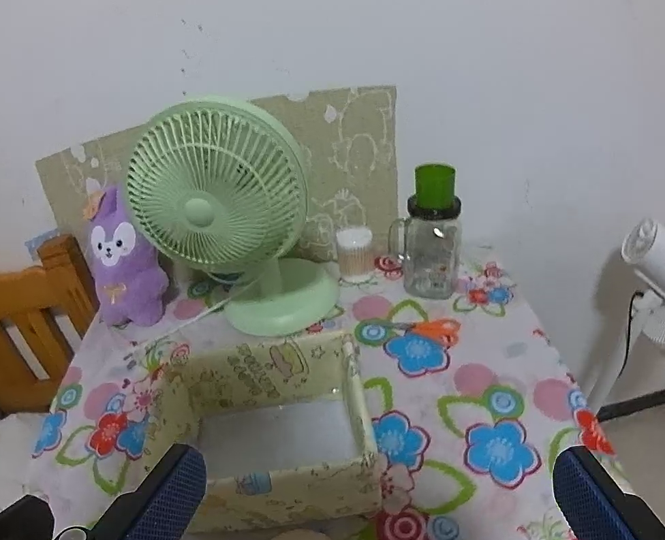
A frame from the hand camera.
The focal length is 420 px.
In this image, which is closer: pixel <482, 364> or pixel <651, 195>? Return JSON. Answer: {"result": "pixel <482, 364>"}
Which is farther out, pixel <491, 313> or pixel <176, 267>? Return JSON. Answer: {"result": "pixel <176, 267>"}
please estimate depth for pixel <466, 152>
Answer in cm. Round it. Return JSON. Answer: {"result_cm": 63}
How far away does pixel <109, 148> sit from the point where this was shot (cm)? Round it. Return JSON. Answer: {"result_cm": 58}
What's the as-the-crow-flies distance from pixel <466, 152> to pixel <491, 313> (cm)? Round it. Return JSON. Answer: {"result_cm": 26}
